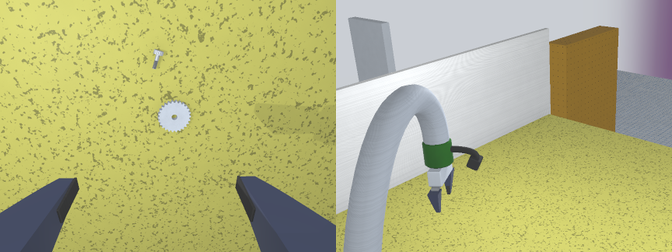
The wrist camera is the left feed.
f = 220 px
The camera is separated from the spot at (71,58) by 32 centimetres.
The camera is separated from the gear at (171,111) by 35 centimetres.
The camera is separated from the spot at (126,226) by 46 centimetres.
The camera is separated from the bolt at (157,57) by 32 centimetres.
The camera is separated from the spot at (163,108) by 35 centimetres.
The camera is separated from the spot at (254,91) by 36 centimetres.
